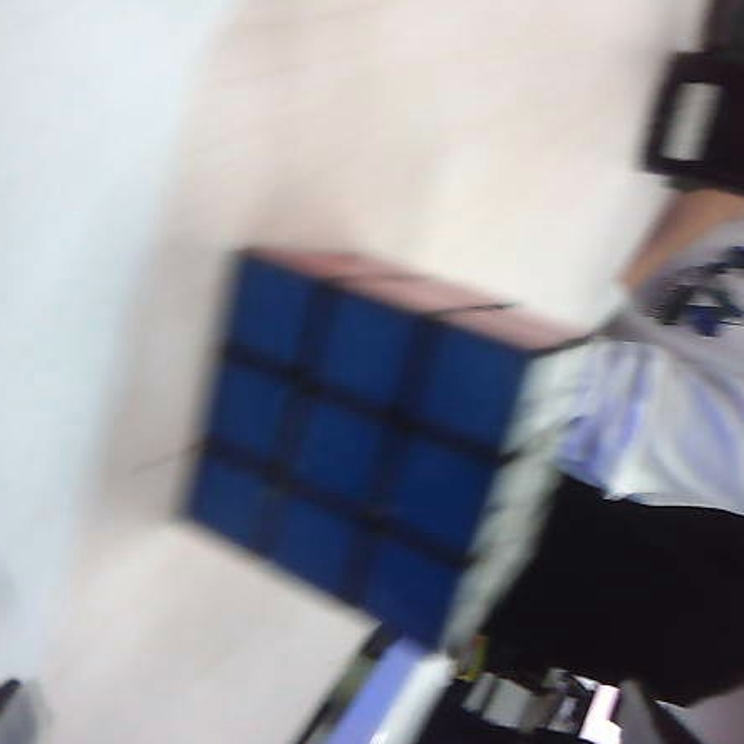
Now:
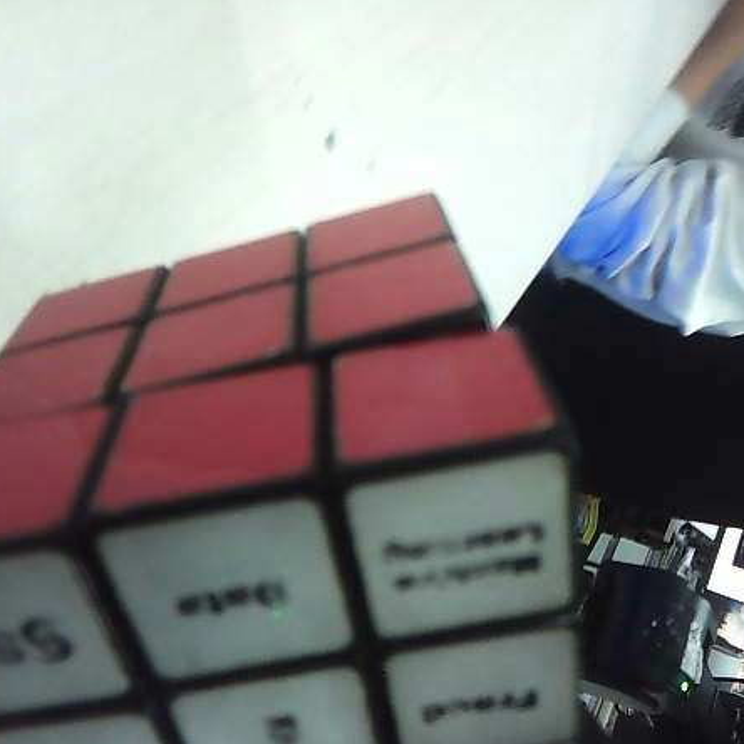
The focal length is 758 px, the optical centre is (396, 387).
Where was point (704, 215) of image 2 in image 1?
[634, 393]
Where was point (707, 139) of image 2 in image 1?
[640, 324]
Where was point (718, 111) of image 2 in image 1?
[648, 299]
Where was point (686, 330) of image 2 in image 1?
[608, 494]
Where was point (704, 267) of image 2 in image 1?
[632, 441]
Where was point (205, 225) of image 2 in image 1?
hidden
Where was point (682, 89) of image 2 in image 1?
[624, 277]
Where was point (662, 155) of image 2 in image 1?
[603, 332]
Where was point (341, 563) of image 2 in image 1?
moved
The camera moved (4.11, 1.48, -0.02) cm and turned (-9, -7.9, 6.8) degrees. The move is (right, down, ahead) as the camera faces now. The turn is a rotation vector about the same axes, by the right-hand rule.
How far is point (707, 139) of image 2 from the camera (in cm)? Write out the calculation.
Same point in image 1: (640, 324)
Lens distortion: small
Without the rotation = (640, 324) rotated by (9, 7.9, -6.8) degrees = (753, 156)
Disparity in x = 753 - 707 = 46 px
Pixels from centre = 753 - 396 = 357 px
Depth = (focal length * move right - pixels from centre * move ahead) / disparity = (758 * 4.11 - 357 * (-0.02)) / 46 = (3115.38 - (-7.14)) / 46 = 3122.52 / 46 = 67.9 cm
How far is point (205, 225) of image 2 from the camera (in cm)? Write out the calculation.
Same point in image 1: hidden, so can't triangulate
Estimated depth ≈ 16.9 cm
